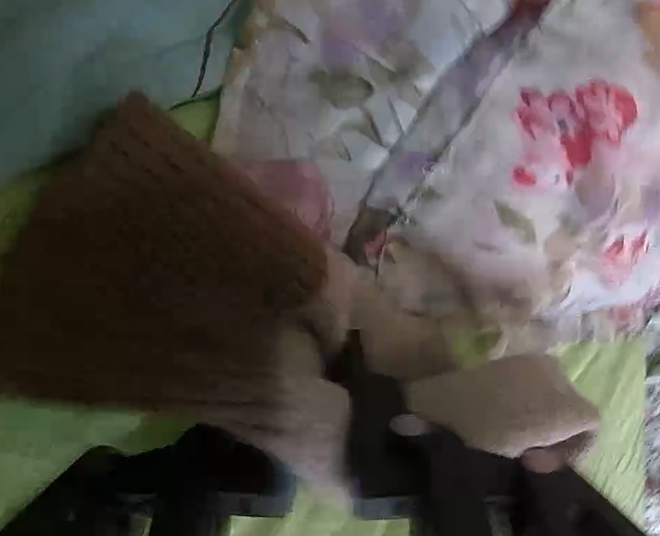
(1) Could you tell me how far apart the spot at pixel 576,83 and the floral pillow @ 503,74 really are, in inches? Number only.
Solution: 0.9
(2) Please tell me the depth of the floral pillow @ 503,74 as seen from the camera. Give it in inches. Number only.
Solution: 4.2
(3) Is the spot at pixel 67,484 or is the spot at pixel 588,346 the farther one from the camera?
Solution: spot at pixel 588,346
